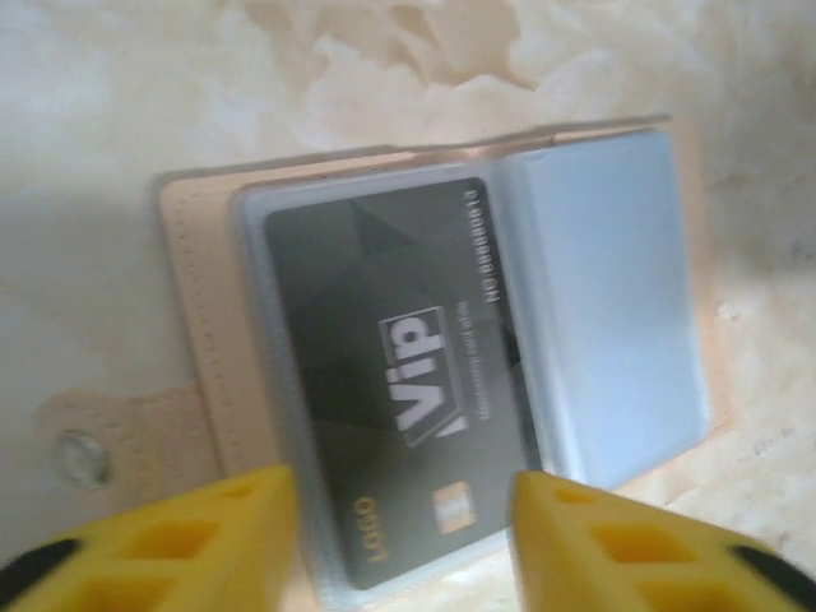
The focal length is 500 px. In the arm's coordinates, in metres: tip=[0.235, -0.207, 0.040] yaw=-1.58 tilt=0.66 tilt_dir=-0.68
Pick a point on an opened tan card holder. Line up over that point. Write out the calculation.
Opened tan card holder: pixel (221, 344)
Spot straight below the gripper: (363, 466)
Offset right in the image ≈ -0.030 m
Offset up in the image ≈ 0.027 m
Image right, in the arm's axes = (cos(yaw), sin(yaw)) = (cos(-1.58), sin(-1.58)) = (-0.009, -1.000)
Image up, in the arm's axes = (-sin(yaw), cos(yaw)) = (1.000, -0.009)
Move = offset right × image right + offset up × image up = -0.030 × (-0.009, -1.000) + 0.027 × (1.000, -0.009) = (0.027, 0.030) m
Goal = tip + move = (0.235, -0.207) + (0.027, 0.030) = (0.262, -0.177) m
Length of the move = √(0.027² + 0.030²) = 0.040 m
Already lined up (within 0.02 m)? 0.040 ≥ 0.02, so no
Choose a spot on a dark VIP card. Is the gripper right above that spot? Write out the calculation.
Dark VIP card: pixel (395, 383)
Spot straight below the gripper: (363, 466)
Offset right in the image ≈ 0.008 m
Offset up in the image ≈ 0.018 m
Image right, in the arm's axes = (cos(yaw), sin(yaw)) = (cos(-1.58), sin(-1.58)) = (-0.009, -1.000)
Image up, in the arm's axes = (-sin(yaw), cos(yaw)) = (1.000, -0.009)
Move = offset right × image right + offset up × image up = 0.008 × (-0.009, -1.000) + 0.018 × (1.000, -0.009) = (0.018, -0.008) m
Goal = tip + move = (0.235, -0.207) + (0.018, -0.008) = (0.253, -0.215) m
Length of the move = √(0.018² + (-0.008)²) = 0.01970 m
Lined up (within 0.02 m)? 0.01970 < 0.02, so yes
